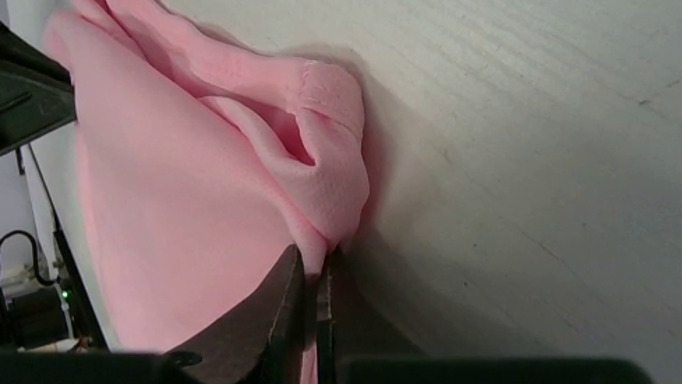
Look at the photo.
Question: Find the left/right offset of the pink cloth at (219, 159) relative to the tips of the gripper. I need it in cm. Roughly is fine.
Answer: left: 3 centimetres

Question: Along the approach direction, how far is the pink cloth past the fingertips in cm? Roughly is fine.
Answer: 3 centimetres

